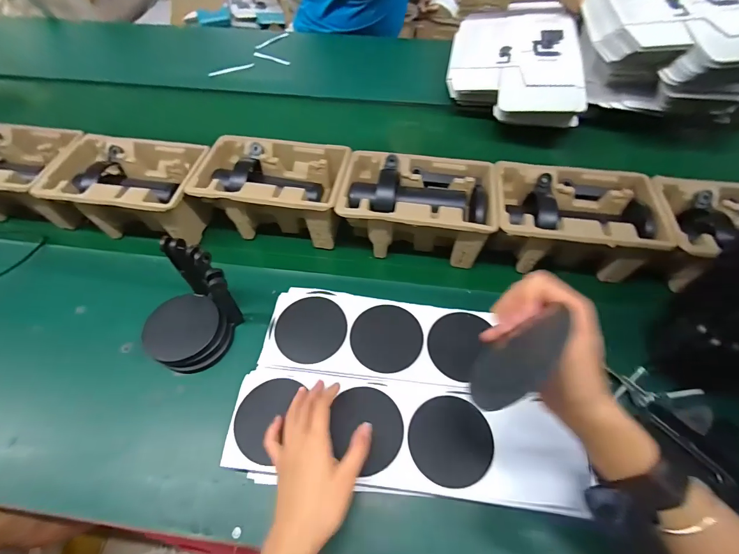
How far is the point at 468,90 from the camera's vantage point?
2.542 feet

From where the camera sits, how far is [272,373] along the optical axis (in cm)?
45.8

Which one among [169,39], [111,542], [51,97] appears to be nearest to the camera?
[111,542]

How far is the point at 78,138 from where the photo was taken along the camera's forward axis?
1.997 feet

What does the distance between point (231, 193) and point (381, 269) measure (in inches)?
10.37

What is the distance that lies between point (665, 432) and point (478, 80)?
0.712 meters

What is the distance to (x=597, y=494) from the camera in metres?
0.273

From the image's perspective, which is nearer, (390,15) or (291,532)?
(291,532)

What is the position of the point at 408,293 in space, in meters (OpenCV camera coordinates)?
(0.061, 0.025, 0.563)

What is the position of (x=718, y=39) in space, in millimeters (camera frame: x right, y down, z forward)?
(632, -429, 654)

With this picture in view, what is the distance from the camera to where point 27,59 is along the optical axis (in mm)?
1059

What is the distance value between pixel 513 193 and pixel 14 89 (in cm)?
154.3

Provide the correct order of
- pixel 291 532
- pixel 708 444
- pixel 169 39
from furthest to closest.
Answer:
1. pixel 169 39
2. pixel 708 444
3. pixel 291 532

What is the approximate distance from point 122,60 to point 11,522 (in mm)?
1357

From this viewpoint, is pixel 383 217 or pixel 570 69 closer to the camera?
pixel 383 217

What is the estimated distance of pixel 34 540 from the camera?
20.68 inches

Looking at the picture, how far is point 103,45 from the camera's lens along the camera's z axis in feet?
3.969

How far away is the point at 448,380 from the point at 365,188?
334 millimetres

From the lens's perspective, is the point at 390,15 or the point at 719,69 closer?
the point at 719,69

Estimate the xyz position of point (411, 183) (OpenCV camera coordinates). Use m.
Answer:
(0.065, -0.145, 0.559)

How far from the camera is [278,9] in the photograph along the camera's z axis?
1893mm

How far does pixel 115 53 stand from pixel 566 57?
54.98 inches

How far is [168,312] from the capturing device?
19.42 inches
